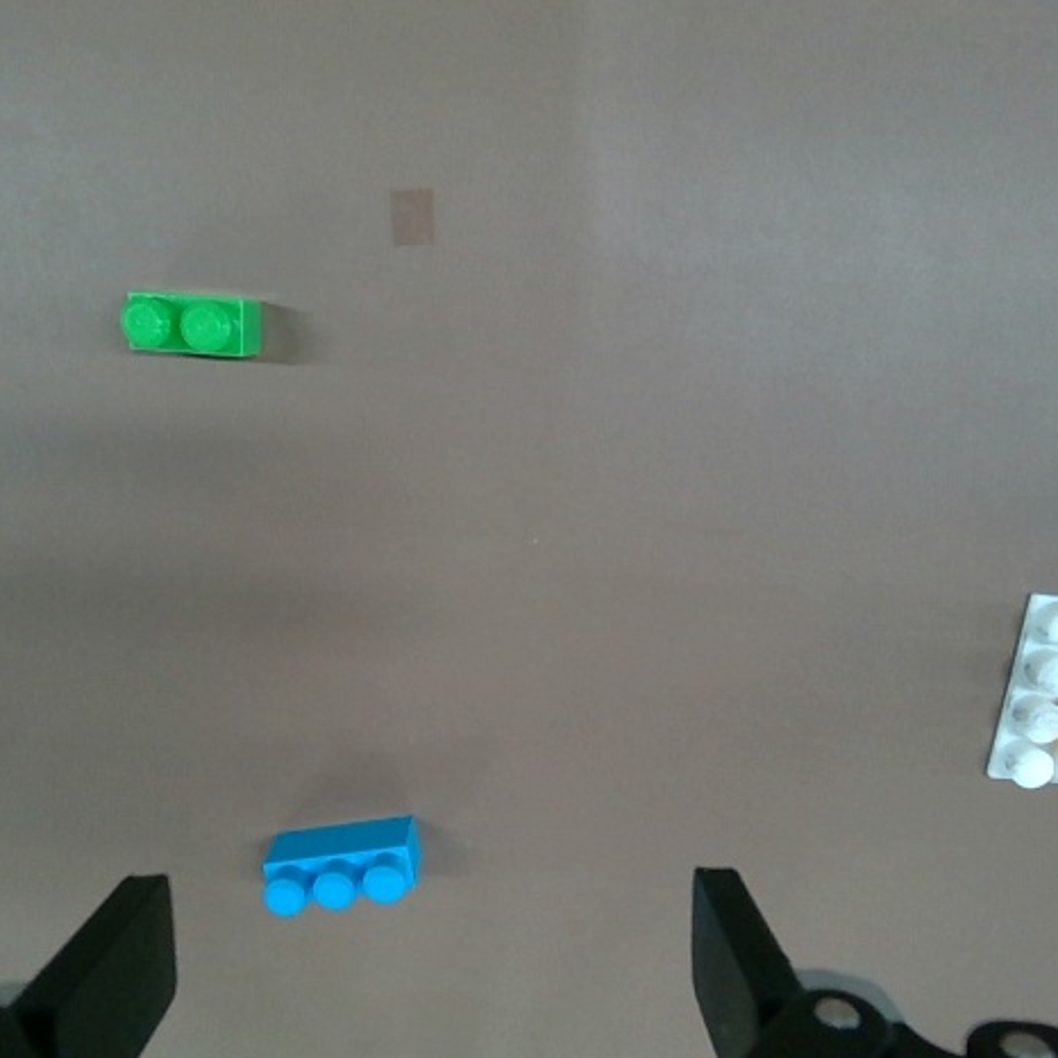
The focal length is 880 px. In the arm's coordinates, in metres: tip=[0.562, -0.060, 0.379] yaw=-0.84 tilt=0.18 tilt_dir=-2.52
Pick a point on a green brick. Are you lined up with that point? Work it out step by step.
Green brick: pixel (175, 323)
Spot straight below the gripper: (486, 490)
Error right in the picture ≈ -0.166 m
Error up in the picture ≈ 0.104 m
Picture right, in the arm's axes = (cos(yaw), sin(yaw)) = (cos(-0.84), sin(-0.84)) = (0.667, -0.745)
Picture up, in the arm's axes = (-sin(yaw), cos(yaw)) = (0.745, 0.667)
Move = error right × picture right + error up × picture up = -0.166 × (0.667, -0.745) + 0.104 × (0.745, 0.667) = (-0.033, 0.193) m
New position = tip + move = (0.562, -0.060) + (-0.033, 0.193) = (0.529, 0.133) m
Distance to move = √((-0.033)² + 0.193²) = 0.196 m
Lined up (within 0.02 m)? 0.196 ≥ 0.02, so no
